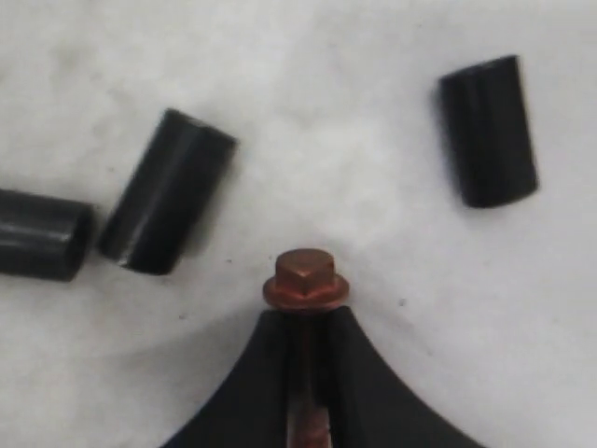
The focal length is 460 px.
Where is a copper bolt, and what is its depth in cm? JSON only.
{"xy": [305, 285], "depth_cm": 9.9}
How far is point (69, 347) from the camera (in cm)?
12.3
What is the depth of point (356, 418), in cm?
7.2
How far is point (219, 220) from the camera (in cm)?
12.4
